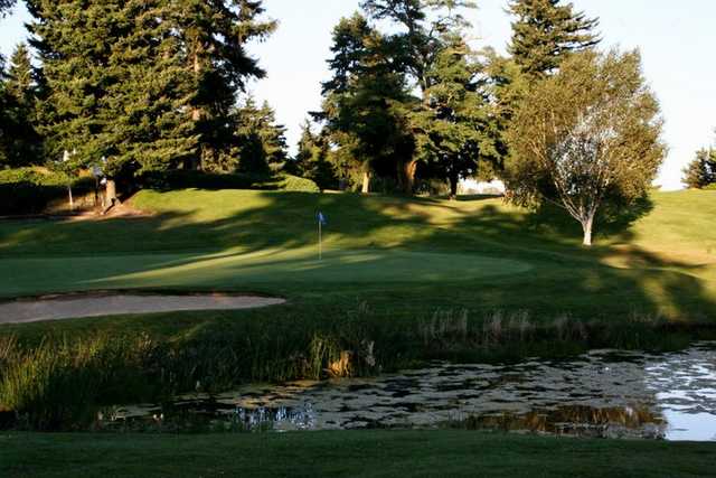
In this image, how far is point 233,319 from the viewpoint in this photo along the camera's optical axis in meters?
19.3

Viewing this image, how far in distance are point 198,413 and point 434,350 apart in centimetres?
688

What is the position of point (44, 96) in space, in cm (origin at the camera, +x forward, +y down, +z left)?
(5656, -910, 2010)

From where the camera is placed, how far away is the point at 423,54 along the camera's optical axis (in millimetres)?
72750

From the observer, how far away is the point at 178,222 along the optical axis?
51406 mm

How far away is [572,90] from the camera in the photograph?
50.1 metres

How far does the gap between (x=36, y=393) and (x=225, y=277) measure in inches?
535

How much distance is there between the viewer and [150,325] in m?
18.4

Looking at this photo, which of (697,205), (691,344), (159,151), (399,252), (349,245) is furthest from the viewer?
(697,205)

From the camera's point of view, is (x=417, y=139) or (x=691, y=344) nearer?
(x=691, y=344)

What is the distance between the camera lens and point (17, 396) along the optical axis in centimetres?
1250

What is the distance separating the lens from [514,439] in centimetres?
917

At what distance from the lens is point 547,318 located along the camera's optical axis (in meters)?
22.0

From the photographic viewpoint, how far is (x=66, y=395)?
41.7 feet

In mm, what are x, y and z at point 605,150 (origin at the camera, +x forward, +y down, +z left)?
(49719, -4975, -13949)

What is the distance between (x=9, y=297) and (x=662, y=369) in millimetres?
14734

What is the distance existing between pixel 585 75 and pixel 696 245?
13.0 metres

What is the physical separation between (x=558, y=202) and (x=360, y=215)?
12.5 m

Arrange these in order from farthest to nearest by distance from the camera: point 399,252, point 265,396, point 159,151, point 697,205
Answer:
1. point 697,205
2. point 159,151
3. point 399,252
4. point 265,396

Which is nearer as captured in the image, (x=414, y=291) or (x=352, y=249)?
(x=414, y=291)

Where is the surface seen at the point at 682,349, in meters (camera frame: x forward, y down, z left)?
(20.05, 2.51, -7.38)

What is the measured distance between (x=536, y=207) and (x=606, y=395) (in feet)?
142

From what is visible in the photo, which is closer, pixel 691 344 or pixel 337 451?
pixel 337 451
